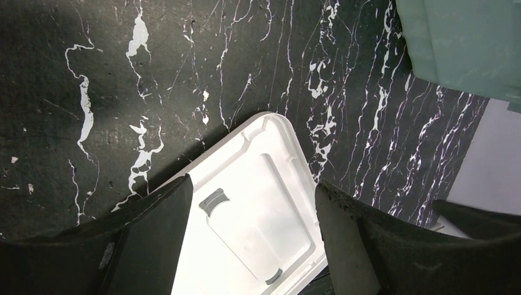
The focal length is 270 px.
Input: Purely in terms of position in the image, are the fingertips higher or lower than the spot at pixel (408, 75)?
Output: lower
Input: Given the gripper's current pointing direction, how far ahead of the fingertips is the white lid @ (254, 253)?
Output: 3.3 cm
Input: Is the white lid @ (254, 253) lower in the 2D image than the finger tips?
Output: yes
